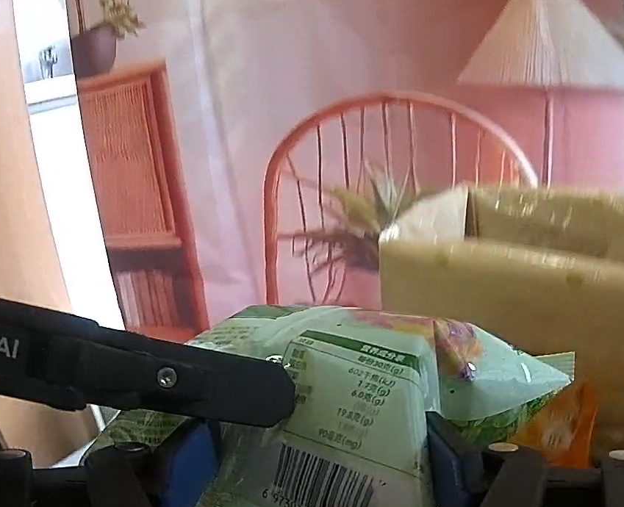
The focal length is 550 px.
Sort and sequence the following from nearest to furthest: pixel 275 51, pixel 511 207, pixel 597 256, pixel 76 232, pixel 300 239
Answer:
pixel 597 256, pixel 511 207, pixel 275 51, pixel 300 239, pixel 76 232

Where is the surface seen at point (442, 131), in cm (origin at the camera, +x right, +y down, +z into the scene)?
(17.3, -16.4, 71.1)

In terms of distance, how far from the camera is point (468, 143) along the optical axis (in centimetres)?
70.3

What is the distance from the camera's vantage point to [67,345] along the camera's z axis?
0.093m

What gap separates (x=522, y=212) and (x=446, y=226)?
108mm

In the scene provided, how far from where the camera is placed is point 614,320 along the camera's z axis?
12.16 inches

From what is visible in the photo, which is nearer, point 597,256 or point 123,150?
point 597,256

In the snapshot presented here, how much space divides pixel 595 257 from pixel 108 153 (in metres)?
0.777

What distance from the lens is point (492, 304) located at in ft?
1.164

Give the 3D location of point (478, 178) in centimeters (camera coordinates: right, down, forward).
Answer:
(22.3, -10.3, 71.5)

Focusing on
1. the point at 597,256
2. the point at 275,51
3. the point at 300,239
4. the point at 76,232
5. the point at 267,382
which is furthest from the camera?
the point at 76,232

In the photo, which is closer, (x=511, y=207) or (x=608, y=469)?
(x=608, y=469)

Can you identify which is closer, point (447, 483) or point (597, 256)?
point (447, 483)

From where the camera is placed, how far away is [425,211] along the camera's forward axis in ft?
1.475

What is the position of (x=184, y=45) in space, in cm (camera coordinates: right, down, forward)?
(-19.7, -32.4, 79.7)

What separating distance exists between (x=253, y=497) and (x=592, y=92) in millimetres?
679

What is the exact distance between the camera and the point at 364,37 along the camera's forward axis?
2.314ft

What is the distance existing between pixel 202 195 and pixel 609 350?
27.05 inches

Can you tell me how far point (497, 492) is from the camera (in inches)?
2.94

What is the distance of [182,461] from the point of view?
97 mm

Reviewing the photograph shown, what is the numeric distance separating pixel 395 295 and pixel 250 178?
489 millimetres

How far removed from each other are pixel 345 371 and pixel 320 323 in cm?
2.1

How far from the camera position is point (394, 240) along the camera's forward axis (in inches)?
15.36
